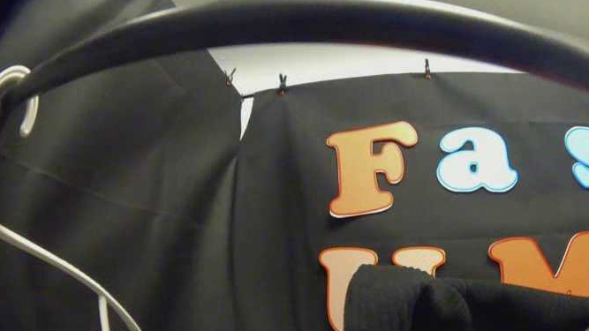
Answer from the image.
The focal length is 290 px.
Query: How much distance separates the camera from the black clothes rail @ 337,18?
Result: 67 millimetres.
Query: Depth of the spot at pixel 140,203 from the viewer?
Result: 594 millimetres.
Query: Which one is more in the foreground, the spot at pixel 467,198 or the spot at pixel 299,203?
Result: The spot at pixel 467,198.
